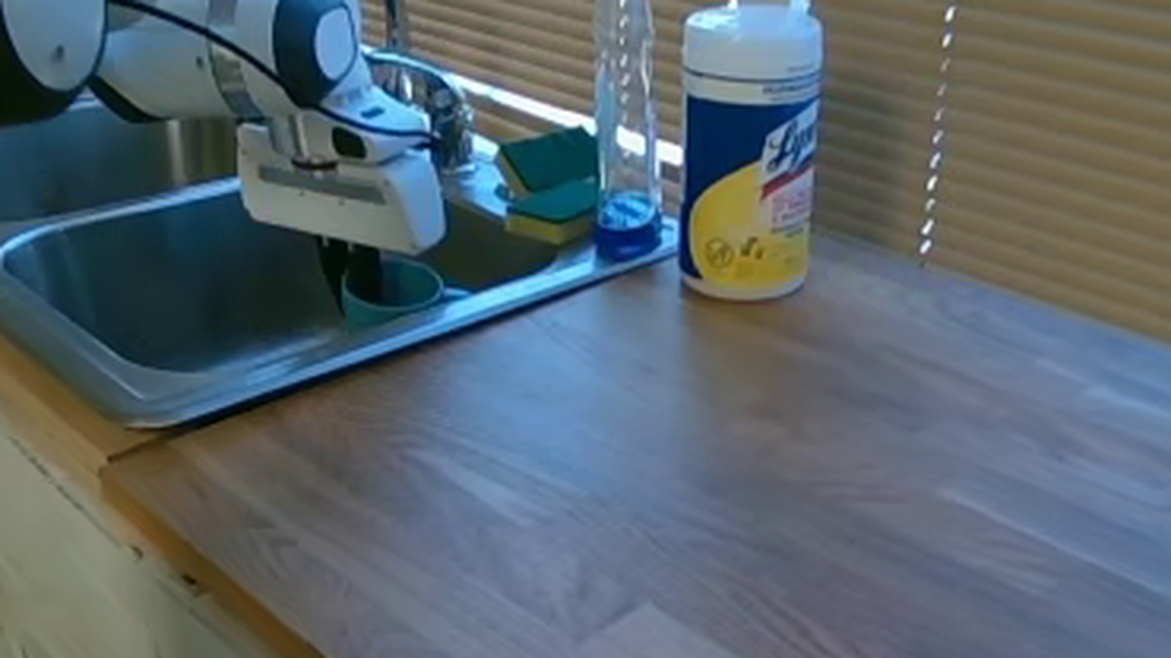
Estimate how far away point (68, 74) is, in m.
0.49
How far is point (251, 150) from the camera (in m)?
1.03
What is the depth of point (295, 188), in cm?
102.7
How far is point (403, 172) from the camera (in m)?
0.96
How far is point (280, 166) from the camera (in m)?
1.03
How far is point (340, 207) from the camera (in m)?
1.01
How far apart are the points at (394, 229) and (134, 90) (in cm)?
21.2
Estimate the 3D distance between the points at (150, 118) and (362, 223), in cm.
17.7
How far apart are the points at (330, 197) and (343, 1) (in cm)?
17.2
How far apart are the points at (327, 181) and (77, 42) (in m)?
0.52
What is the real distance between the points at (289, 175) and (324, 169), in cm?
5.9
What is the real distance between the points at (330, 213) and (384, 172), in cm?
9.1
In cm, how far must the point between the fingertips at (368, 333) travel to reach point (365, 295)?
4.7
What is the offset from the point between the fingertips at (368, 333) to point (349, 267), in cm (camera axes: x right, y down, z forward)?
-0.5, -5.1, -4.8
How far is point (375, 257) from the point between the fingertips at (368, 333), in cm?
7.7
